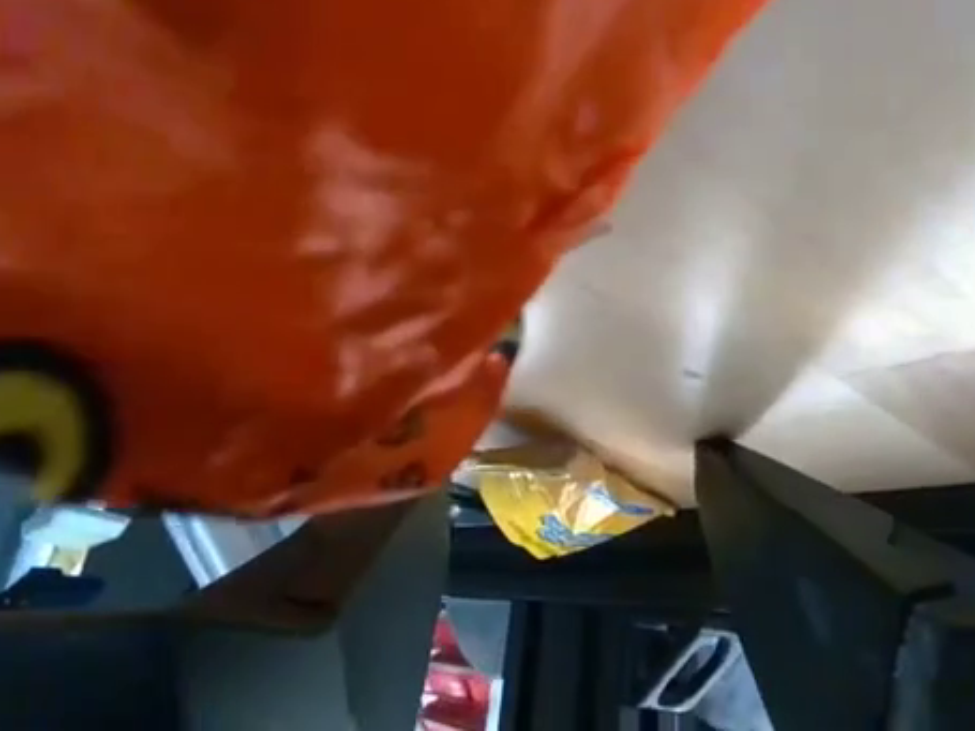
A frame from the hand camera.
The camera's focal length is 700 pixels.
- Which object has less sideways clearance from the picture's left border, the yellow wrapper located at (564, 506) or the orange wrapper located at (256, 217)?
[a] the orange wrapper [b] the yellow wrapper
- a
- For someone behind the camera facing the same way, is the orange wrapper located at (256, 217) on their left-hand side?
[a] yes [b] no
- a
- Moving the orange wrapper located at (256, 217) and the yellow wrapper located at (564, 506) only sideways so that one eclipses the other as seen from the camera, which does the eclipsing, the yellow wrapper located at (564, 506) or the orange wrapper located at (256, 217)?
[a] the orange wrapper [b] the yellow wrapper
- a
